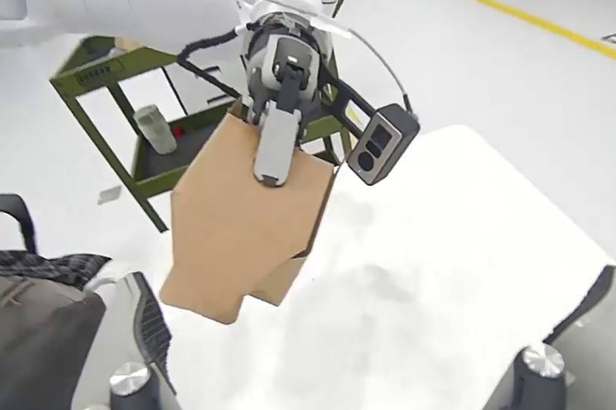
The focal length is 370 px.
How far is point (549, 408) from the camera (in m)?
0.07
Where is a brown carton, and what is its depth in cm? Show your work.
Pixel: (241, 238)
Opposite edges: (171, 194), (304, 261)
Size in the image = √((304 - 171)² + (261 - 194)²) = 149 px
Actual size ≈ 8.4 cm
Distance = focal length × actual size / size in the image = 370 × 8.4 / 149 = 20.9 cm
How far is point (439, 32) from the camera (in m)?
2.46
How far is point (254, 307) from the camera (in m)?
0.50
